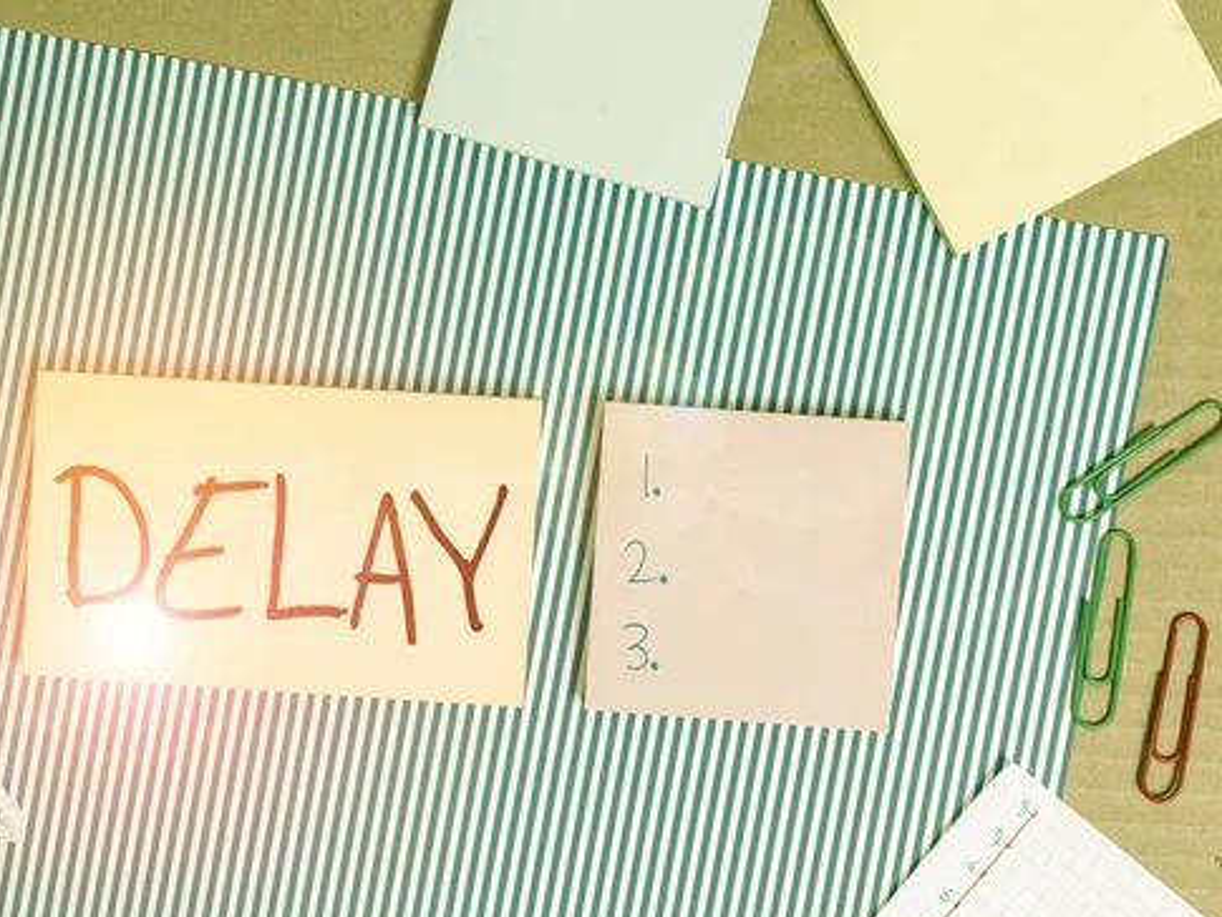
Operator: How far from the camera would you say the point at (568, 419) is?
Robot: About 508 mm.
Operator: Distance of the point at (394, 588) from the lens?
Robot: About 508 mm.
Operator: Work out how far the green paper clip at (1114, 631) is from the camera's viewpoint.
Robot: About 514 mm.
Operator: how about the yellow sticky note at (280, 540), is it farther than 900 mm from the camera
Yes or no?
Robot: No.
Operator: Tell me how far into the scene the white notepaper with list sits, measured from the camera.
Robot: About 506 mm.
Operator: What is the depth value of the point at (890, 809)?
Robot: About 516 mm.
Operator: What is the depth value of the point at (512, 825)?
Robot: About 515 mm.
Operator: What's the distance between the white notepaper with list at (747, 565) and the yellow sticky note at (280, 540)?
Robot: About 117 mm.
